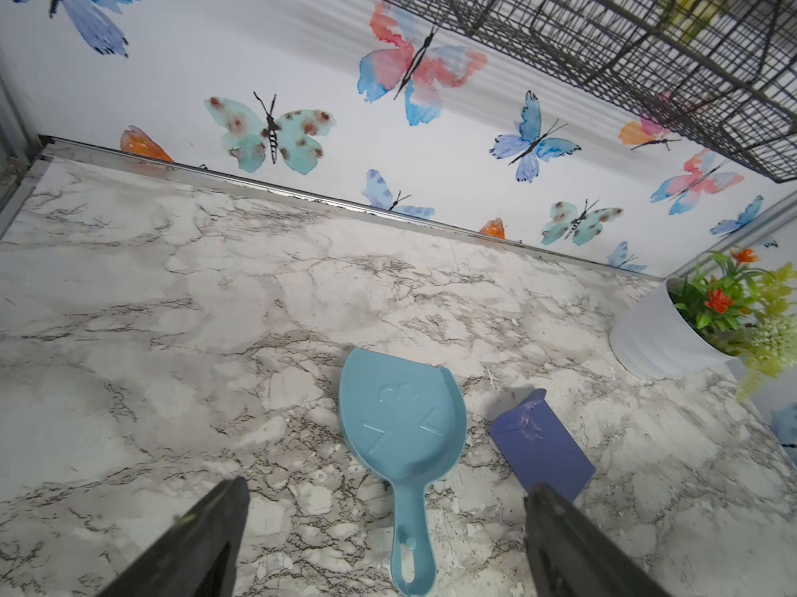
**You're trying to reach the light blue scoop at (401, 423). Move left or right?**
Going by the photo, right.

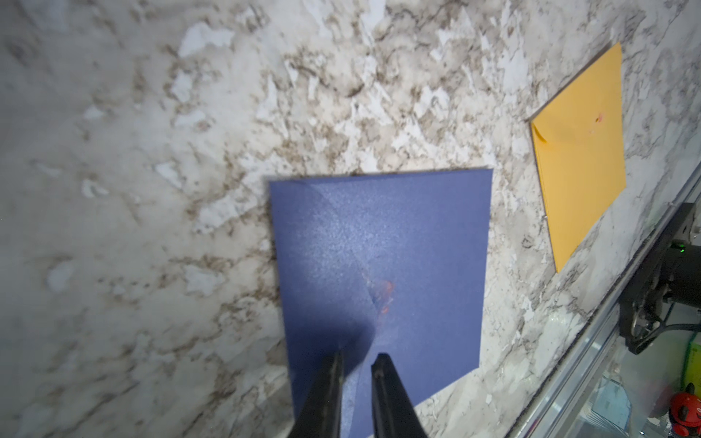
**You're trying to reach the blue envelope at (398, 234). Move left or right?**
Going by the photo, right.

